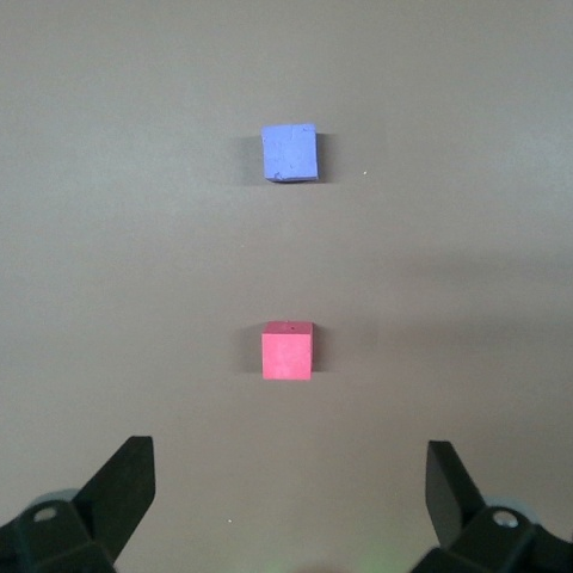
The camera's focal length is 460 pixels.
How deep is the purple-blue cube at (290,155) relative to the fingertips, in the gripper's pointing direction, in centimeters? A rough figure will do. 38 cm.
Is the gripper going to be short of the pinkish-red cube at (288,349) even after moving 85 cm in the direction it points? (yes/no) No.
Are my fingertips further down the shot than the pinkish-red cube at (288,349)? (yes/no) Yes.
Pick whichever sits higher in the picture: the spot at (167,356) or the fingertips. The spot at (167,356).
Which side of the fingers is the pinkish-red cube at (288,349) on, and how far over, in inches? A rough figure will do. 1 in to the left.
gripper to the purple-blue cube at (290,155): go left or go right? Left.
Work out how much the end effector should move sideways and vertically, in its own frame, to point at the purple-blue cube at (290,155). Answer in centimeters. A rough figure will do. 2 cm to the left / 18 cm up.
